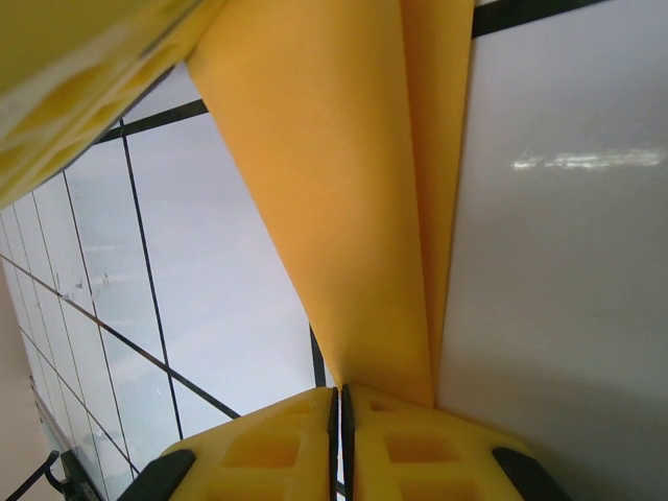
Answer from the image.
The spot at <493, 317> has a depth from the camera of 0.07 metres.
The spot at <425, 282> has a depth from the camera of 0.07 metres.
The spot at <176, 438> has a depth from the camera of 0.19 metres.
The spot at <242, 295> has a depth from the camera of 0.12 metres.
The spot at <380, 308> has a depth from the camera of 0.08 metres.
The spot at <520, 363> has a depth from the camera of 0.06 metres.
